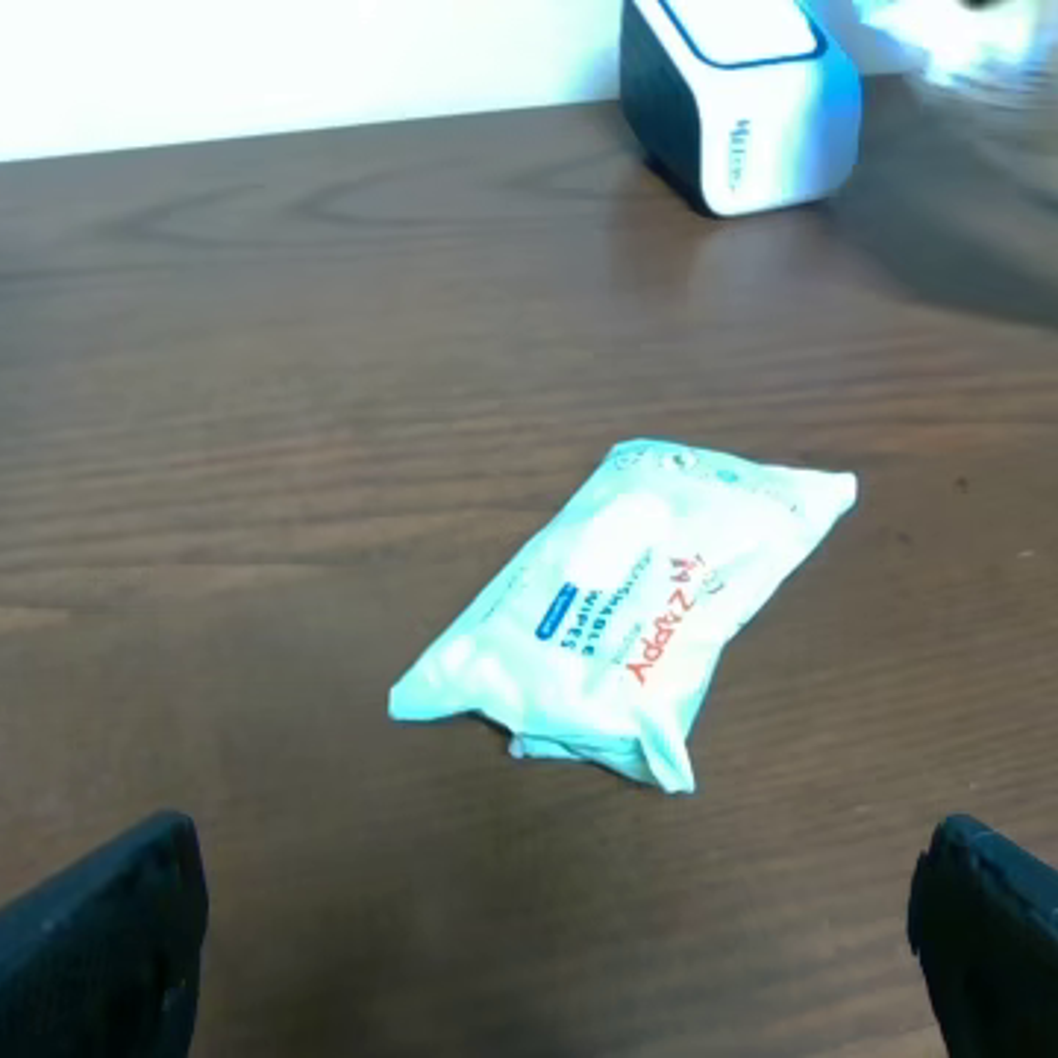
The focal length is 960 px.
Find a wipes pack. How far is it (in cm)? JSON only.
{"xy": [577, 656], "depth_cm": 24.4}
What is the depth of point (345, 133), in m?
0.538
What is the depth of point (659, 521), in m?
0.271
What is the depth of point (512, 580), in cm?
26.7
